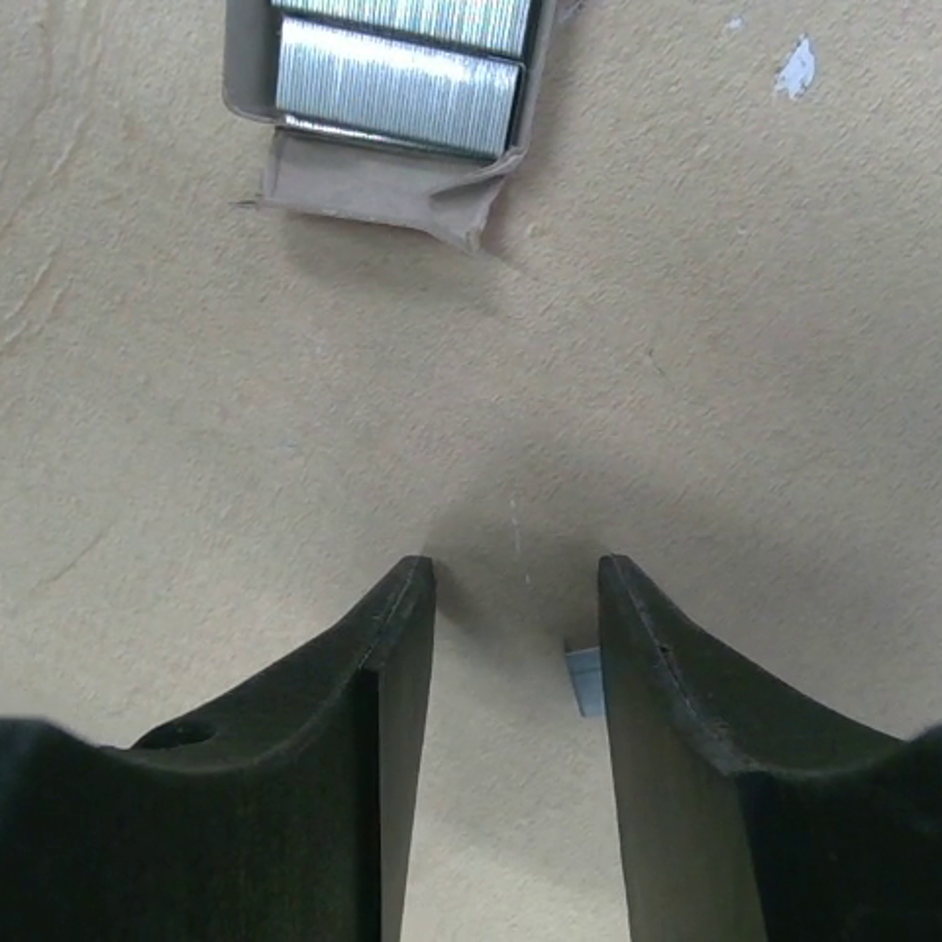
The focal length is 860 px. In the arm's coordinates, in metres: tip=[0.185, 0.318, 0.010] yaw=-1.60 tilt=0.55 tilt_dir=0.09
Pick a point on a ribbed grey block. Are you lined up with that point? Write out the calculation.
Ribbed grey block: at (371, 83)
Where the gripper would land: (516, 564)
Error right in the image ≈ -0.019 m
Error up in the image ≈ 0.077 m
Image right, in the arm's axes = (cos(yaw), sin(yaw)) = (cos(-1.60), sin(-1.60)) = (-0.029, -1.000)
Image up, in the arm's axes = (-sin(yaw), cos(yaw)) = (1.000, -0.029)
Move = error right × image right + error up × image up = -0.019 × (-0.029, -1.000) + 0.077 × (1.000, -0.029) = (0.078, 0.017) m
Target = tip + move = (0.185, 0.318) + (0.078, 0.017) = (0.263, 0.335) m
Distance to move = √(0.078² + 0.017²) = 0.080 m
Lined up (within 0.02 m)? 0.080 ≥ 0.02, so no
